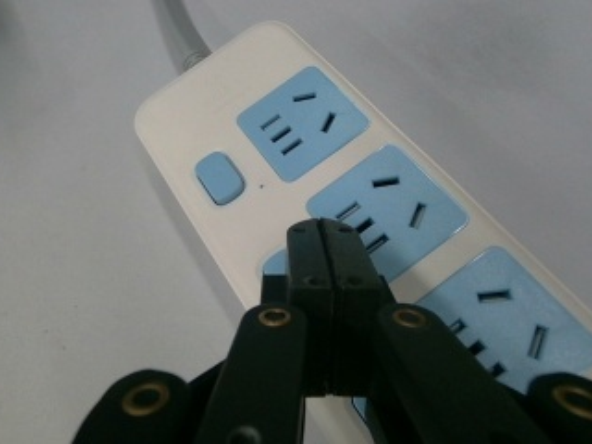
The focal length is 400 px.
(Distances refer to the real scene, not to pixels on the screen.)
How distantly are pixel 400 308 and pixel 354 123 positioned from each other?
0.242 ft

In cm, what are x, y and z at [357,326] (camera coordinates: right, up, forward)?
(1.1, -1.9, 7.4)

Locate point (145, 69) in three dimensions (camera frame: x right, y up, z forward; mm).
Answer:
(-76, 77, 198)

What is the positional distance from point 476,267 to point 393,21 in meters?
0.125

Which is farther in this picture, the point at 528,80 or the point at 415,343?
the point at 528,80

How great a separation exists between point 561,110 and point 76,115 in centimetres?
21.1

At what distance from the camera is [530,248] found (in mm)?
134

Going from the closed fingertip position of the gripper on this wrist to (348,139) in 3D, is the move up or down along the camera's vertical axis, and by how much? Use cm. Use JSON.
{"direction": "up", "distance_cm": 3.2}

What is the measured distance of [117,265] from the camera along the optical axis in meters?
0.159

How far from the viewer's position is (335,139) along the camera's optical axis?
0.419ft

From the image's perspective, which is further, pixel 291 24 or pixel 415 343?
pixel 291 24

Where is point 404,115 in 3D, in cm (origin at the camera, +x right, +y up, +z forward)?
(4.3, 4.2, 16.1)

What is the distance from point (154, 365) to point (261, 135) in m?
0.089

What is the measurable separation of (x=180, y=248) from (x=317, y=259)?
90 mm

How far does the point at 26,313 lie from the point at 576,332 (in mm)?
187

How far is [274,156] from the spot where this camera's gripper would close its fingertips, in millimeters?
34

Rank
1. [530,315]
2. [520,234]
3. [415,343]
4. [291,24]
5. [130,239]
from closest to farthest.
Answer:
[415,343] → [530,315] → [520,234] → [130,239] → [291,24]

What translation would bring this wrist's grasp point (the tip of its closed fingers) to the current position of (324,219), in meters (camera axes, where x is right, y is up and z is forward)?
(0.005, 0.007, 0.004)

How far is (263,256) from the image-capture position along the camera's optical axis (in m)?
0.118

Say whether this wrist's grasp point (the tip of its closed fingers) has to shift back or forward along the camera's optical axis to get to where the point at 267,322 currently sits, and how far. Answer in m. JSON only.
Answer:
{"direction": "back", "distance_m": 0.045}

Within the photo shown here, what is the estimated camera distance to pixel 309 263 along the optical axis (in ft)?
0.264

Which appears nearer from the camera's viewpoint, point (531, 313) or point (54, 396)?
point (531, 313)

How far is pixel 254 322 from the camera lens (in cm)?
6.8

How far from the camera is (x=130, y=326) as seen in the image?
14.8 cm

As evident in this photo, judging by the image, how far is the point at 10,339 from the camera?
0.155 metres

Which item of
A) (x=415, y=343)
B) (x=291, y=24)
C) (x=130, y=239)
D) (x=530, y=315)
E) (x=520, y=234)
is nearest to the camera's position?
(x=415, y=343)

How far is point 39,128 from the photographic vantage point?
19.6 centimetres
